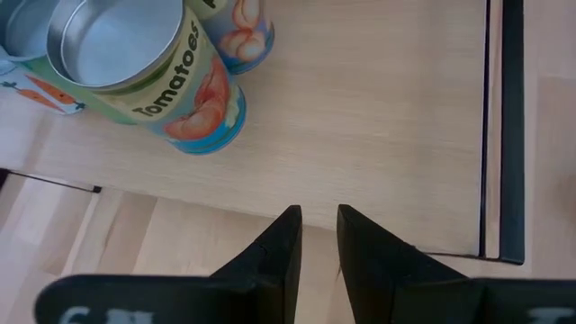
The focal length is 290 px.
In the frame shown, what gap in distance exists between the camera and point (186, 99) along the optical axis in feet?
0.508

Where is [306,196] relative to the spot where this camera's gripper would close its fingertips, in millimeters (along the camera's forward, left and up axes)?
(88, -1, -2)

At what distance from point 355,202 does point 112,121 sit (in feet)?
0.668

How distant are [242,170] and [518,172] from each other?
16.5 cm

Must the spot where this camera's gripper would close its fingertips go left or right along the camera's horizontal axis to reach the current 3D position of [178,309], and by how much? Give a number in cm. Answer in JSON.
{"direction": "left", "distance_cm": 2.4}

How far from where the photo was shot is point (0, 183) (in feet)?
1.332

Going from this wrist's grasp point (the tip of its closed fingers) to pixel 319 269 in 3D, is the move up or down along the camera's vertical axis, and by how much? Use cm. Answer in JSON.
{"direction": "down", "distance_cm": 9.6}

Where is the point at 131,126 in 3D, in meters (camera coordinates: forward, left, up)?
(0.234, 0.128, 0.031)

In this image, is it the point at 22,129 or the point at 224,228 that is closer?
the point at 22,129

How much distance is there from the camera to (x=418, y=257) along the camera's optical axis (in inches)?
2.61

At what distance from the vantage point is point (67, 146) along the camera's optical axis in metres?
0.238

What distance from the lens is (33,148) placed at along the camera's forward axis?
243mm

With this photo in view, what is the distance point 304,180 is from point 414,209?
0.240ft

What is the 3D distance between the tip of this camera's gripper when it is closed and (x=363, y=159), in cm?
10.0

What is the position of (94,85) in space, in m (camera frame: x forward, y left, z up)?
(0.125, 0.085, 0.034)

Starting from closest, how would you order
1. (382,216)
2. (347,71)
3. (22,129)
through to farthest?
1. (382,216)
2. (347,71)
3. (22,129)

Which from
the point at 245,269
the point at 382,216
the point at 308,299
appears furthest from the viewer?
the point at 308,299

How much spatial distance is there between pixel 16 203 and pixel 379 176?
1.583ft

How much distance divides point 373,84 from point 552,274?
0.276 meters

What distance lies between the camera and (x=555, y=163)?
0.319 m

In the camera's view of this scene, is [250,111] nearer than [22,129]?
Yes

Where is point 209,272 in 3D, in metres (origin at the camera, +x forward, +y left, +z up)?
(0.337, 0.094, -0.124)

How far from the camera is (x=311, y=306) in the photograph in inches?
12.26

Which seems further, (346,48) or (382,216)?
(346,48)

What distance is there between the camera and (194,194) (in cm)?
21.0

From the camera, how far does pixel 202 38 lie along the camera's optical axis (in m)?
0.150

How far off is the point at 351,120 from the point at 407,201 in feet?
0.220
